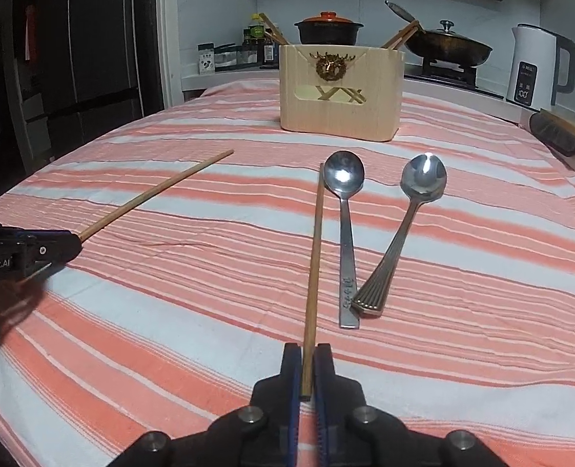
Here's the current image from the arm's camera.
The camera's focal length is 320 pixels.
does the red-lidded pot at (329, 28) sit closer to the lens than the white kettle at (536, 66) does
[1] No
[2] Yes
[1]
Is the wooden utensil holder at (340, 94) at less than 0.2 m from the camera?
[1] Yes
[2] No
[2]
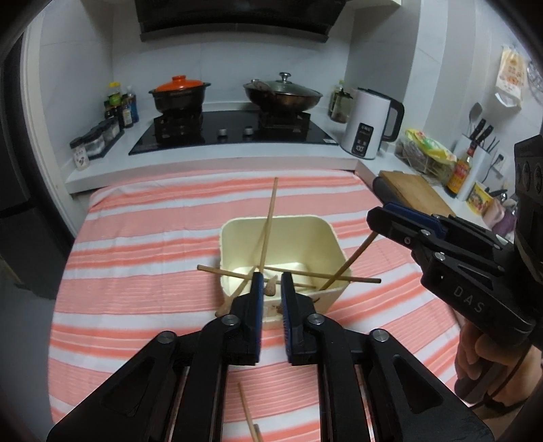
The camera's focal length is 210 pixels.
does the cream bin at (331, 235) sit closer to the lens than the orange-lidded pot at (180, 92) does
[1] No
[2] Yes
[2]
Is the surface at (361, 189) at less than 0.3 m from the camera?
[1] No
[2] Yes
[1]
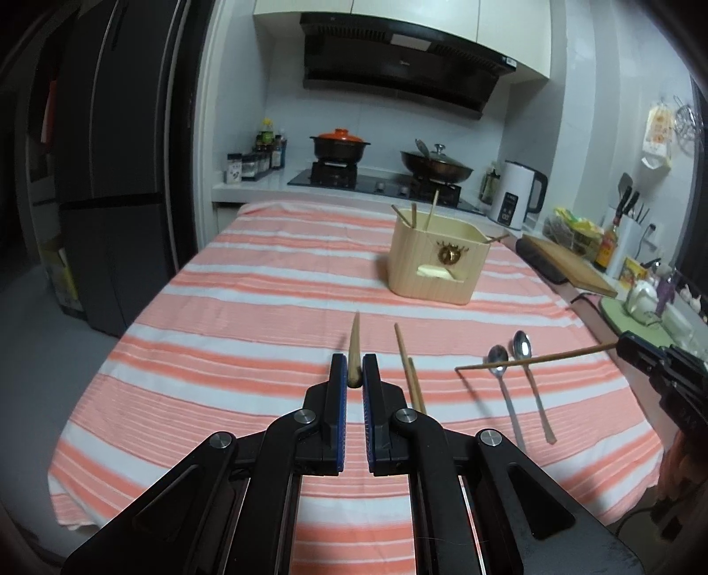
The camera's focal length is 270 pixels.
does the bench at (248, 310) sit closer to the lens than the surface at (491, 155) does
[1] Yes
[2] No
[1]
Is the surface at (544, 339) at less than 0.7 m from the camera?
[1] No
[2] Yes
[2]
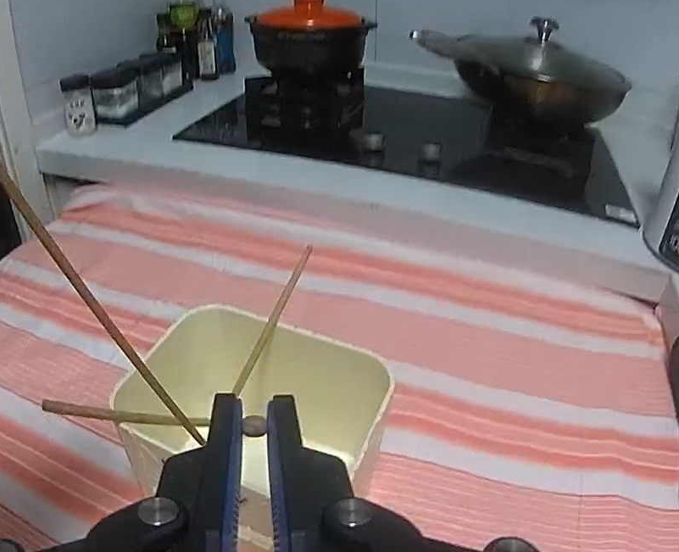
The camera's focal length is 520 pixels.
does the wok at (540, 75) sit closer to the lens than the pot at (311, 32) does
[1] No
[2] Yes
[2]
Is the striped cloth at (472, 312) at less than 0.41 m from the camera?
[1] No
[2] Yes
[1]
